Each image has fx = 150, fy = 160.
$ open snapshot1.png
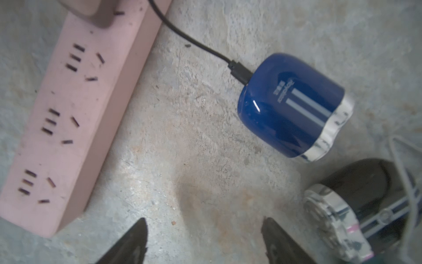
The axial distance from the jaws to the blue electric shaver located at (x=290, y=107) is 32 millimeters.
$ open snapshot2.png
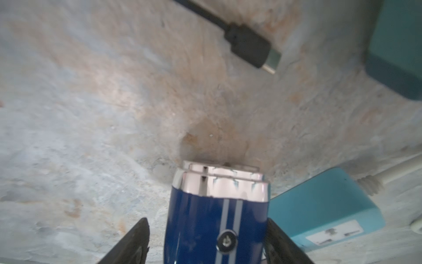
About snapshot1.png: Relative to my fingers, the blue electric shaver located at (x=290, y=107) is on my right.
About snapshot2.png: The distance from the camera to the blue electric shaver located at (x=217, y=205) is 69 millimeters.
